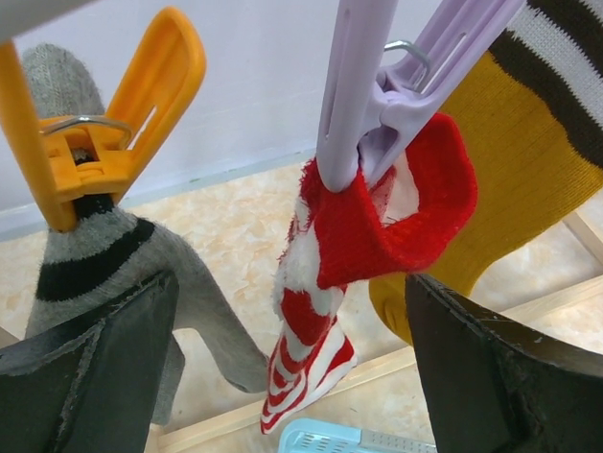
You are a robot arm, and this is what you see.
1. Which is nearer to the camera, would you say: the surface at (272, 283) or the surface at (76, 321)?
the surface at (76, 321)
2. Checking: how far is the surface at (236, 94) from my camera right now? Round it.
around 53 cm
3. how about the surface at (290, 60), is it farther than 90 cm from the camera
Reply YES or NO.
NO
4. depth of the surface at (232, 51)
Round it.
around 48 cm
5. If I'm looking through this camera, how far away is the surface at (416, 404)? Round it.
around 44 cm
